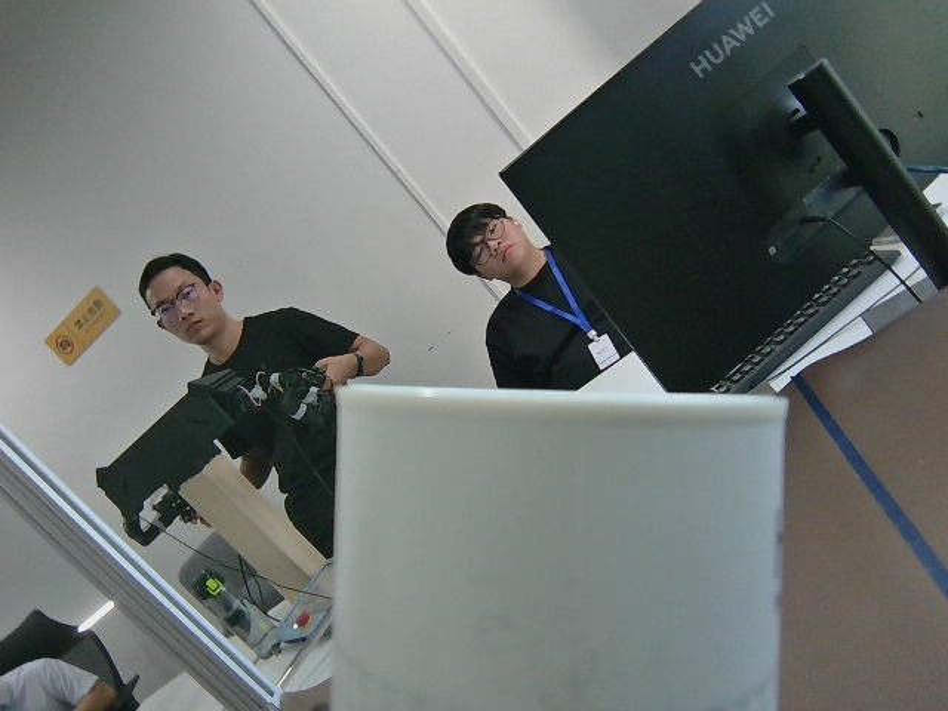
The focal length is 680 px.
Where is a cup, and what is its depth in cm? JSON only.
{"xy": [551, 551], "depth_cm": 9.5}
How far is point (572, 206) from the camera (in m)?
0.681
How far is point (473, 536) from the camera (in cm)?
9.7
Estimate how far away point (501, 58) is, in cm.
245.2
